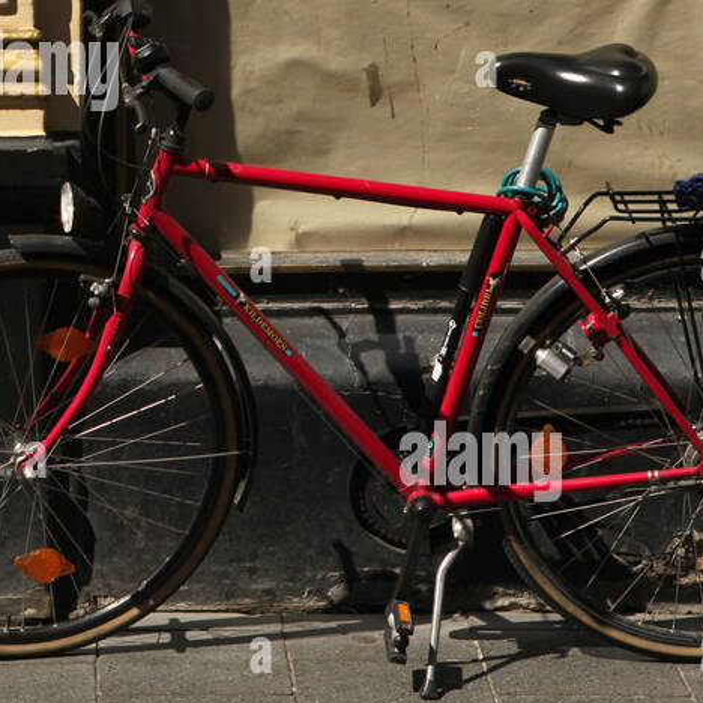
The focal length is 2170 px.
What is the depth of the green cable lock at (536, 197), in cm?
438.3
